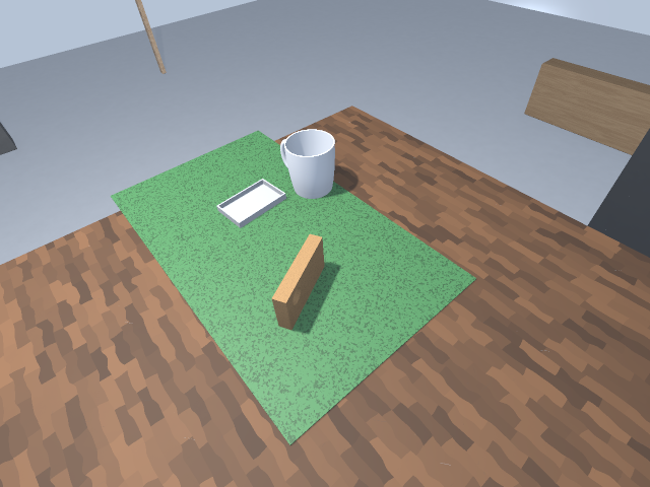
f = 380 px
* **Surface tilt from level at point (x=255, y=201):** 0 degrees
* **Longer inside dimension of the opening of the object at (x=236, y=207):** 0.101 metres
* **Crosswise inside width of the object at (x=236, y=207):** 0.062 metres
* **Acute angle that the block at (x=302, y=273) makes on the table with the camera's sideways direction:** 68 degrees
